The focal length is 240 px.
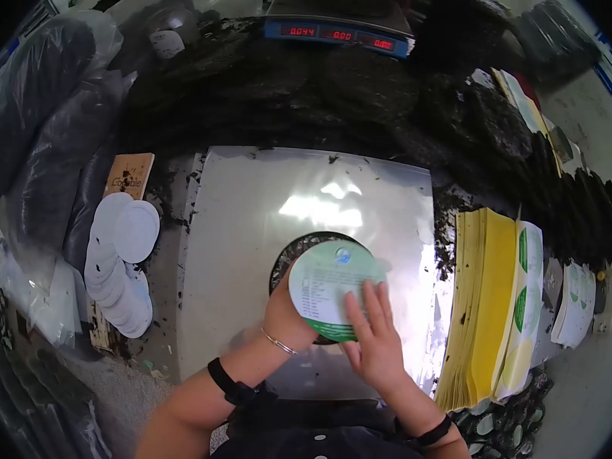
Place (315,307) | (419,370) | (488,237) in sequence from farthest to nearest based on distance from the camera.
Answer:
1. (488,237)
2. (419,370)
3. (315,307)

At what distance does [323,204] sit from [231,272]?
0.700 ft

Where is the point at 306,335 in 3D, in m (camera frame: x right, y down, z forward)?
(0.001, 0.158, 0.327)

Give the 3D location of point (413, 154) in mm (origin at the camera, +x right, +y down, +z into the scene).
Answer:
(208, -148, 411)

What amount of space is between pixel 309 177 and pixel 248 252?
18.3 centimetres

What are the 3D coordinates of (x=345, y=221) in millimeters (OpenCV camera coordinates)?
(75, -15, 445)

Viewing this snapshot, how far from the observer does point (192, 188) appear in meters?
0.449

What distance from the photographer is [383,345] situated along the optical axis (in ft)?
0.955

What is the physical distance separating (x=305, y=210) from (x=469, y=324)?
451 mm

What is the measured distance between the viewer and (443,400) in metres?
0.378

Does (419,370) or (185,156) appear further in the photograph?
(185,156)

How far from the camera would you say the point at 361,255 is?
1.158ft

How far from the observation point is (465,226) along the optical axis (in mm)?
467

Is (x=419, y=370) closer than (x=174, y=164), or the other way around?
(x=419, y=370)

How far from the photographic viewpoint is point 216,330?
1.284 feet

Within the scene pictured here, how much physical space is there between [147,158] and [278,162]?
0.319 meters

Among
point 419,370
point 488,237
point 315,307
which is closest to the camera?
point 315,307

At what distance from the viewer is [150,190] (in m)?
0.452

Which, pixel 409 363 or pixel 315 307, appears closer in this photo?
pixel 315 307

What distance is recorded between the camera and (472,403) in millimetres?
320

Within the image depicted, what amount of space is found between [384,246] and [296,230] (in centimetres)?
17.4

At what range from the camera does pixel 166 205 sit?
444 mm

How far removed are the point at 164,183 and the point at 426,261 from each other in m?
0.591
